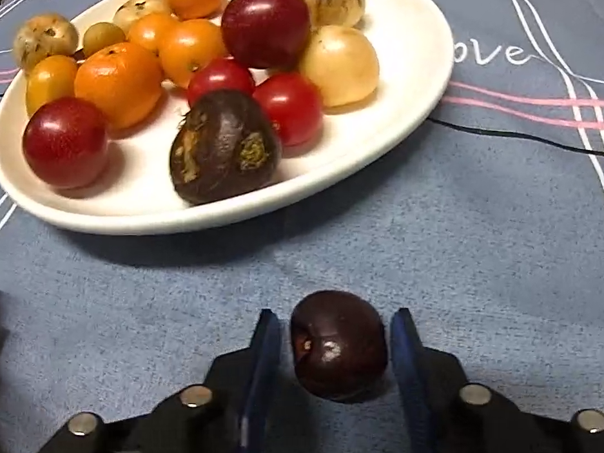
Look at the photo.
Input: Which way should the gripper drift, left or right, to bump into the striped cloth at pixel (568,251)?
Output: Right
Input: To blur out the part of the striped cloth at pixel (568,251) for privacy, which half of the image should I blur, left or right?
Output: Right
